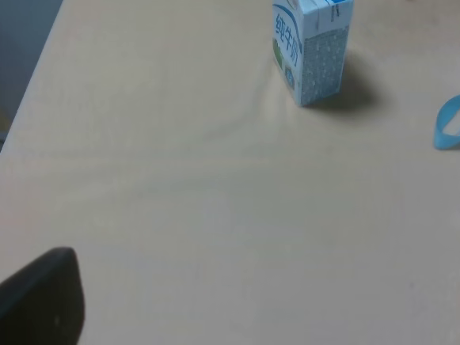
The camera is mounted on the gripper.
Measured at the fingertips, my distance to the carton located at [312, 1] is 26.9 cm.
